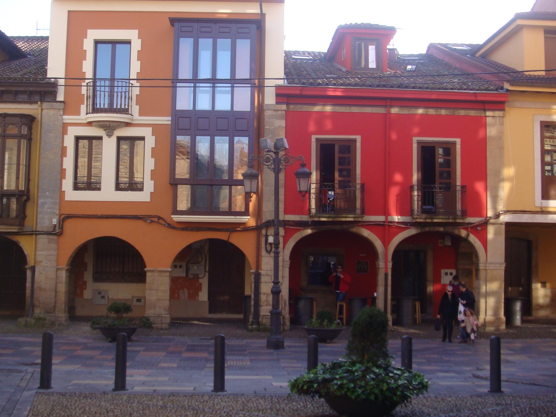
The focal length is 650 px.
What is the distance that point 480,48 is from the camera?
78.2 ft

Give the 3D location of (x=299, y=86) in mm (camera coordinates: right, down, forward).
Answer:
(633, -3617, 19131)

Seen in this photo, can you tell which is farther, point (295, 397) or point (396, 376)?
point (295, 397)

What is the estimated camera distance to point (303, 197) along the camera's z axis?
736 inches

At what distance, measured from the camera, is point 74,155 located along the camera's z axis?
19.2m

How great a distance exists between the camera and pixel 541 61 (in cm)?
2055

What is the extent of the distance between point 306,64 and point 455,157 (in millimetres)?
6536

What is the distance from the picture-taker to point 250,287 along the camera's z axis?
20.0 metres

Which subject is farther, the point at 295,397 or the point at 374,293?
the point at 374,293

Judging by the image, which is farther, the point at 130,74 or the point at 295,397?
the point at 130,74

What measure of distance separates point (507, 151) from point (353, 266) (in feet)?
19.7

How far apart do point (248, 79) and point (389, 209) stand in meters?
5.71

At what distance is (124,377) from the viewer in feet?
32.7

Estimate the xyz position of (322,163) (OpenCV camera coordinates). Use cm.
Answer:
(136, -137, 1967)

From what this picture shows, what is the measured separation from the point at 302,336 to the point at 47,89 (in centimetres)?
1035

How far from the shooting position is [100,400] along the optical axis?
30.0ft

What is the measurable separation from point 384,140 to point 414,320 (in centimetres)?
578

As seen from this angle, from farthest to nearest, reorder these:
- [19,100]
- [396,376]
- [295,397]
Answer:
[19,100] > [295,397] > [396,376]

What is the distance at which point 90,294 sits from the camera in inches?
820

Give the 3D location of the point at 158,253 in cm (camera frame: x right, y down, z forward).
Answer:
(-354, 133, 1920)

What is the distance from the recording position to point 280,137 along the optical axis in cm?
1717

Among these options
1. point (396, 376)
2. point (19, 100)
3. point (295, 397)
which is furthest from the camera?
point (19, 100)

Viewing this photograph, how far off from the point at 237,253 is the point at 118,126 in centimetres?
565
